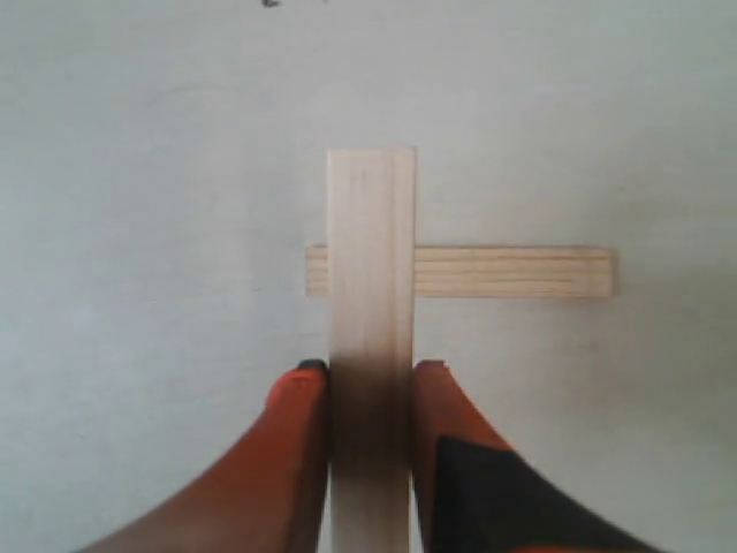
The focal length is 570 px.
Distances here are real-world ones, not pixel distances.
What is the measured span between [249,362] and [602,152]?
0.149 metres

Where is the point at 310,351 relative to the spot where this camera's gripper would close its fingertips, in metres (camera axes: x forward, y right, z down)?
(0.081, -0.022, 0.004)

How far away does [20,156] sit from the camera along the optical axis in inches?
7.95

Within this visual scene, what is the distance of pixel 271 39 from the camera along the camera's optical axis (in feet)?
0.687

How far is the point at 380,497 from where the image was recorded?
0.313ft

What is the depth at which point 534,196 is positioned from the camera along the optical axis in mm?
207

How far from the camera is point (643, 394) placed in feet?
0.661

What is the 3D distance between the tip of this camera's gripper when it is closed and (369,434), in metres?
0.019

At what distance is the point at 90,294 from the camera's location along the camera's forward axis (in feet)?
0.654

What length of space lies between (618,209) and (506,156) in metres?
0.045

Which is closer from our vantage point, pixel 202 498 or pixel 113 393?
pixel 202 498

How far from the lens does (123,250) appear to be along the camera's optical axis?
201 millimetres

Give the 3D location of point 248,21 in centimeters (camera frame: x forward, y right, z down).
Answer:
(21.0, -4.3, -8.4)

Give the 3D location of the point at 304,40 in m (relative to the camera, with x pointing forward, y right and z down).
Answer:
(0.210, -0.023, -0.077)

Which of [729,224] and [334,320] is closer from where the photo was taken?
[334,320]

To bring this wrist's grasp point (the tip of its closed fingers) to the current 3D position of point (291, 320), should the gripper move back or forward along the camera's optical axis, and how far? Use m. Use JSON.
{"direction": "forward", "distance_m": 0.082}

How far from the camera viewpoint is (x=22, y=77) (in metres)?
0.204

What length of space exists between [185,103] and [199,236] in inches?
1.92

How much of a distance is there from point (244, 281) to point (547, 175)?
0.116m

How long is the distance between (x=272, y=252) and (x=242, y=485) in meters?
0.136

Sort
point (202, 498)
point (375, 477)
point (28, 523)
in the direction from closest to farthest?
point (202, 498) < point (375, 477) < point (28, 523)

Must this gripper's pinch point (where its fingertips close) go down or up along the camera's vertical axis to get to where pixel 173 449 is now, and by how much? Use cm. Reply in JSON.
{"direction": "down", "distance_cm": 3.7}

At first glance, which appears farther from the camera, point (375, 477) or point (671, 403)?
point (671, 403)

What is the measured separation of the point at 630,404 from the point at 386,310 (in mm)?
137

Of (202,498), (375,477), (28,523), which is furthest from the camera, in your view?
(28,523)

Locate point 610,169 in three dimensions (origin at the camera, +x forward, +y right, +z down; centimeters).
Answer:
(20.9, 8.9, -3.0)

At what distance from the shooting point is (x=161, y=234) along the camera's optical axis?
0.663 ft
